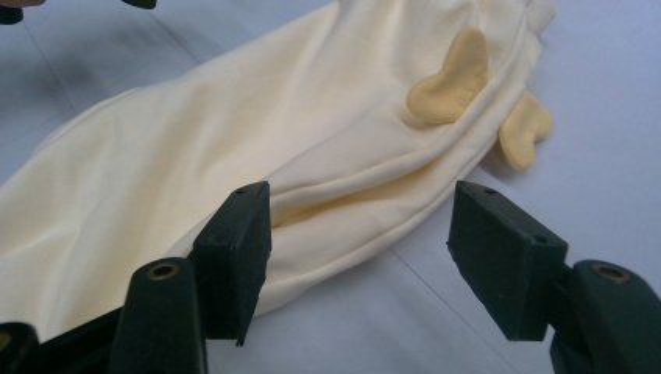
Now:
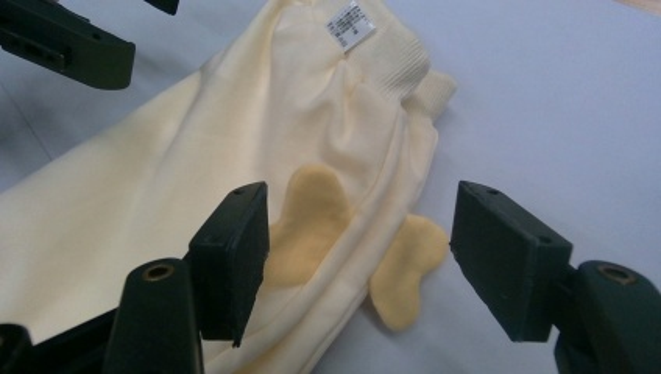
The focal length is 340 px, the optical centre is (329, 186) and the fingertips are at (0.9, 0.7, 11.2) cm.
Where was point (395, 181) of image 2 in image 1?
[519, 62]
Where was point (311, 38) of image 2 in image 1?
out of view
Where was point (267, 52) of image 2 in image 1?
out of view
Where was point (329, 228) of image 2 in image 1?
[473, 84]
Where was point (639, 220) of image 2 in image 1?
out of view
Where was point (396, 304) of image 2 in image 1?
[520, 148]
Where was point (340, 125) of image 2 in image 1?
[476, 20]
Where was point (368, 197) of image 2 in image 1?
[501, 67]
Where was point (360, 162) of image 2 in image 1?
[496, 43]
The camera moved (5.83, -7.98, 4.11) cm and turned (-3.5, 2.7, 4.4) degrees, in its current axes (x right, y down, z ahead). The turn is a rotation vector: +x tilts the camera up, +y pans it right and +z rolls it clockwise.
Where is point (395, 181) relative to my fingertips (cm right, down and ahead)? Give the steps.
Match in image 1: (519, 62)
Lens distortion: small
Corrected for the turn = (519, 62) rotated by (3.5, -2.7, -4.4) degrees = (492, 28)
Parallax in y = 28 - 181 = -153 px
Pixels from centre = 28 - 186 = -158 px
Depth = (focal length · move down - pixels from centre · move ahead) / parallax = (340 · (-7.98) - (-158) · 4.11) / (-153) = (-2713.2 - (-649.38)) / (-153) = -2063.82 / (-153) = 13.5 cm
Right of the camera = (x - centre x) · depth / focal length = (395 - 329) · 13.5 / 340 = 2.6 cm
Down from the camera = (y - centre y) · depth / focal length = (181 - 186) · 13.5 / 340 = -0.2 cm
From the fingertips = (right, down, depth) - fingertips = (2.6, -0.2, 13.5) - (0.9, 0.7, 11.2) = (1.7, -0.9, 2.3) cm
Between the fingers? no
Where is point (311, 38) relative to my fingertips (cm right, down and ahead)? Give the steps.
Match in image 1: out of view, so can't triangulate
Depth ≈ 15.0 cm
Right of the camera = (x - centre x) · depth / focal length = (311 - 329) · 15.0 / 340 = -0.8 cm
Down from the camera = (y - centre y) · depth / focal length = (38 - 186) · 15.0 / 340 = -6.5 cm
From the fingertips = (right, down, depth) - fingertips = (-0.8, -6.5, 15.0) - (0.9, 0.7, 11.2) = (-1.7, -7.2, 3.8) cm
Between the fingers? no
